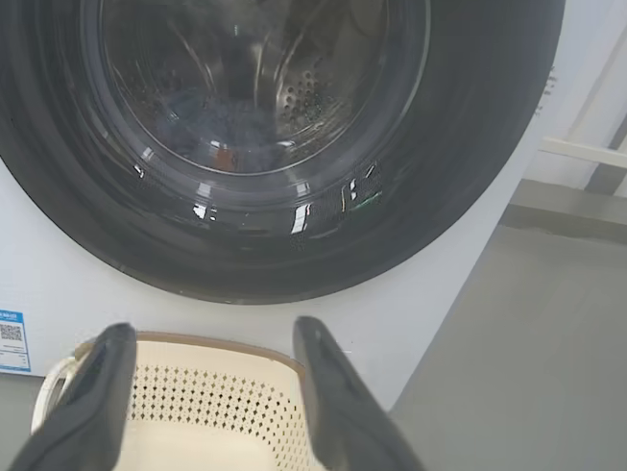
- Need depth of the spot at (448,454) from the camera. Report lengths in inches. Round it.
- 26 in.
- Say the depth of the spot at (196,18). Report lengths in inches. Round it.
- 15 in.
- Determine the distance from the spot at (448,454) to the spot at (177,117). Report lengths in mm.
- 558 mm.
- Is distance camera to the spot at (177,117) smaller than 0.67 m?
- Yes.
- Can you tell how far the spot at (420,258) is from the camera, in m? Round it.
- 0.53 m.
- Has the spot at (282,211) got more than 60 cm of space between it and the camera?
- No.
